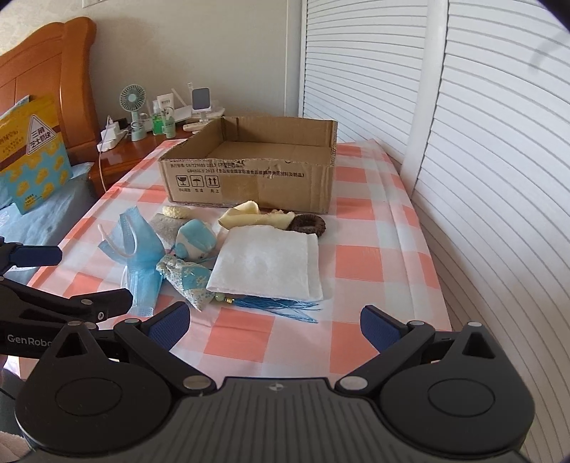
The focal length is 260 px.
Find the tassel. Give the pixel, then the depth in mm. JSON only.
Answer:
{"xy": [278, 304], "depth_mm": 263}

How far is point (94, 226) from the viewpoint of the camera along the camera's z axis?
371 mm

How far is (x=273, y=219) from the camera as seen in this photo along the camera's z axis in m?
0.330

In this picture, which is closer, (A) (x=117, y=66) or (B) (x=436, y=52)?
(B) (x=436, y=52)

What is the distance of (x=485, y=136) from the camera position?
0.273m

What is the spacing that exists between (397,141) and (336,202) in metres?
0.288

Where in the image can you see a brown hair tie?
[307, 225]

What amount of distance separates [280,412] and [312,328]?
0.662ft

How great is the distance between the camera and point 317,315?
25.2 centimetres

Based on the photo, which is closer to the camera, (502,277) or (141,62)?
(502,277)

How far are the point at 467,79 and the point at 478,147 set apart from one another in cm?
11.1

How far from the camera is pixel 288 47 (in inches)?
35.40

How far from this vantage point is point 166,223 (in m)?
0.339

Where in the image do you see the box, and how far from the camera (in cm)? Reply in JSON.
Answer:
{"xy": [249, 171], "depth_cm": 34.3}

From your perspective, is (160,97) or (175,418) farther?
(160,97)

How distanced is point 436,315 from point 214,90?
1.126 metres

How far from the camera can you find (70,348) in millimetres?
64

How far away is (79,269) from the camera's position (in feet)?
0.985

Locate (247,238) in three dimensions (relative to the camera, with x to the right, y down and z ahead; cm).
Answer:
(-3.3, -0.7, 30.6)

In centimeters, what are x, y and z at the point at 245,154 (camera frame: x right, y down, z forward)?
(-6.1, -18.1, 51.2)
